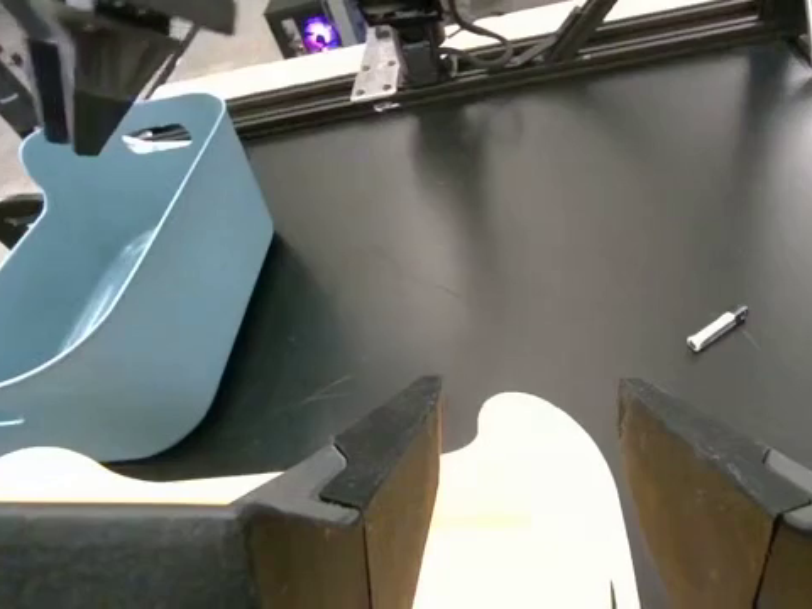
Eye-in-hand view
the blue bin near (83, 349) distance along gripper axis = 16 cm
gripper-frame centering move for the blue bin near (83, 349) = 21 cm left, then 6 cm down
